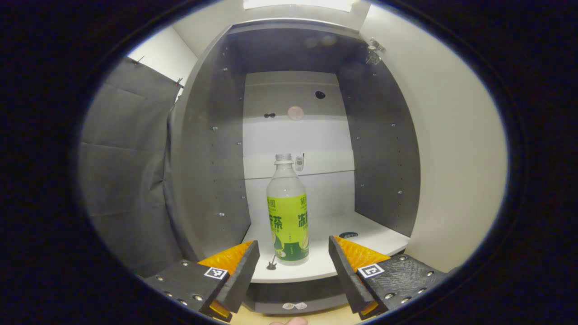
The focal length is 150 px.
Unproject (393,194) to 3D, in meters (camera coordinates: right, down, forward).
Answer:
(0.246, 0.079, 0.267)

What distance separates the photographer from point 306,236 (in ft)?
0.697

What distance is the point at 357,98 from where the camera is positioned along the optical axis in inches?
14.81

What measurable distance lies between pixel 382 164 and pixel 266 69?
21.54 inches

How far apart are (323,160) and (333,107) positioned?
227 mm

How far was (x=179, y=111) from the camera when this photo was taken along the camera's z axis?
0.131 meters

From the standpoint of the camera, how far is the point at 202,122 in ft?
0.593

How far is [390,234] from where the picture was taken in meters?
0.239

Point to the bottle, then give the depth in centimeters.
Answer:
[289,212], 19.7 centimeters

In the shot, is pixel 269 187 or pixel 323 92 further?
pixel 323 92

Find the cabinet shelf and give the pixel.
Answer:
(362, 240)

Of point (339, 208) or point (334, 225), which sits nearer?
point (334, 225)

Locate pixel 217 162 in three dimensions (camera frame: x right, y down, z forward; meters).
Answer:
(-0.130, -0.005, 0.244)

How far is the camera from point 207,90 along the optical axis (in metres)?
0.180

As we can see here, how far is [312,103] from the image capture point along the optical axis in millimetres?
467

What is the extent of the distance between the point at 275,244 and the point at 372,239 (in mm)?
219

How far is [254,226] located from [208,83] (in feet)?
1.457

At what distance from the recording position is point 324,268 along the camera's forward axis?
18.5cm

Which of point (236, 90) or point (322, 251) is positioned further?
point (236, 90)
